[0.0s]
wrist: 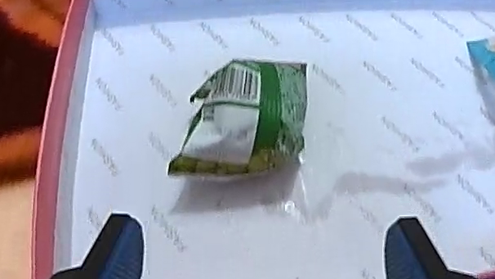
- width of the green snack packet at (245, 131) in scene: 5 cm
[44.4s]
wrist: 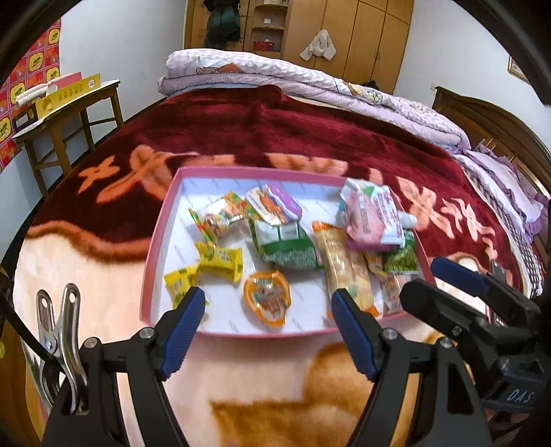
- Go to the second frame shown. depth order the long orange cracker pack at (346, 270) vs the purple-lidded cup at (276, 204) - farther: the purple-lidded cup
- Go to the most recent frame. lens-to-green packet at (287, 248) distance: 17 cm
